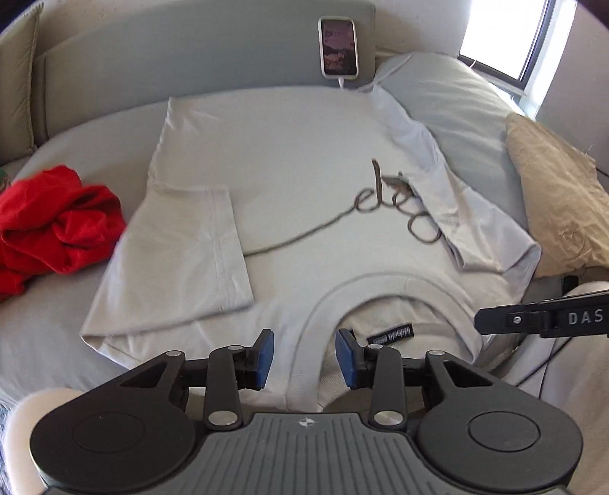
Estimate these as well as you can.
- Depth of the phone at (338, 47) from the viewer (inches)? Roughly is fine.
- ~19 in.
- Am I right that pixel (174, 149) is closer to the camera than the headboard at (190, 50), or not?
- Yes.
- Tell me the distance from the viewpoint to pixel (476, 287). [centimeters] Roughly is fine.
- ~23 cm.
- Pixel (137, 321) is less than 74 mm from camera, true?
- No.
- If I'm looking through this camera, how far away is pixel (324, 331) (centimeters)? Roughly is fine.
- ~19 cm.
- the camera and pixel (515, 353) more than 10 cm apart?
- Yes.
